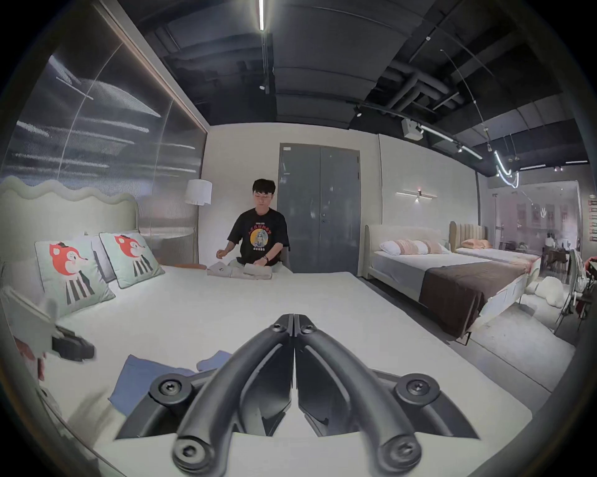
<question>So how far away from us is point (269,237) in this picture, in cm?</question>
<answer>152 centimetres</answer>
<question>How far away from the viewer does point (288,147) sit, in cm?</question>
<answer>279 centimetres</answer>
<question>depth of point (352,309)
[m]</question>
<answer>0.73 metres</answer>
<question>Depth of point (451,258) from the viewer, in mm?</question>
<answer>1922 millimetres</answer>
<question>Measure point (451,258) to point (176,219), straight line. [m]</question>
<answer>3.95 metres</answer>
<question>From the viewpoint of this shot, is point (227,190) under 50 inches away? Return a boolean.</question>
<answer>False</answer>
